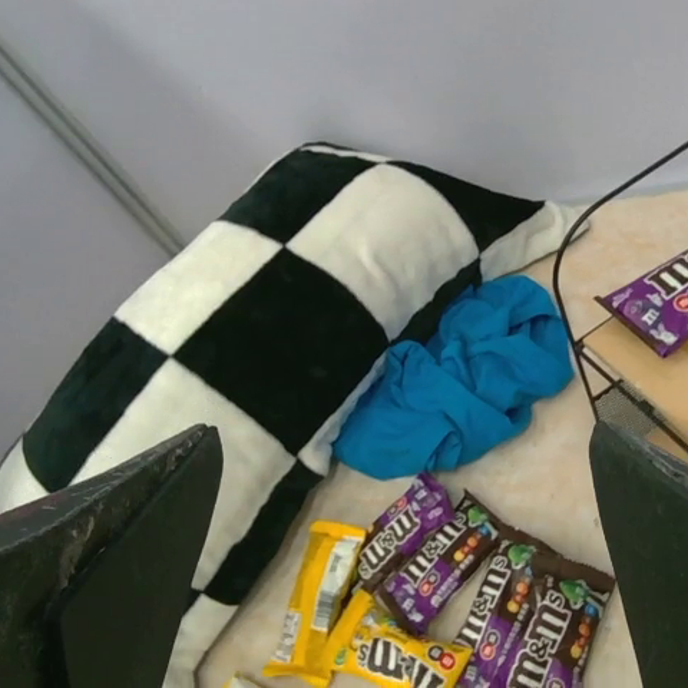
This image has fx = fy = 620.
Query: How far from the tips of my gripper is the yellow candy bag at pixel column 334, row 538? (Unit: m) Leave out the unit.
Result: 0.444
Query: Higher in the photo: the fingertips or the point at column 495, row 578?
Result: the fingertips
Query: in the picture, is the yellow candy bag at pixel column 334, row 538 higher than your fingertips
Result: no
